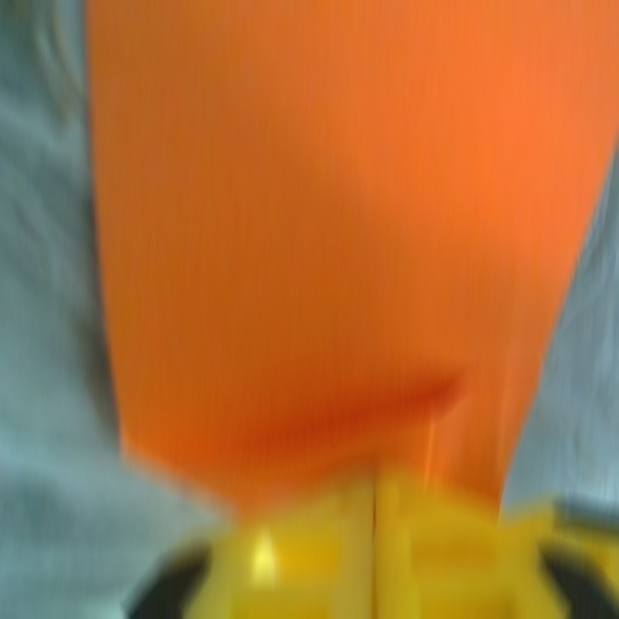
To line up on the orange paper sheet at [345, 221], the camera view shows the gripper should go up.
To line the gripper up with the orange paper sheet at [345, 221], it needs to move 0.4 cm left.
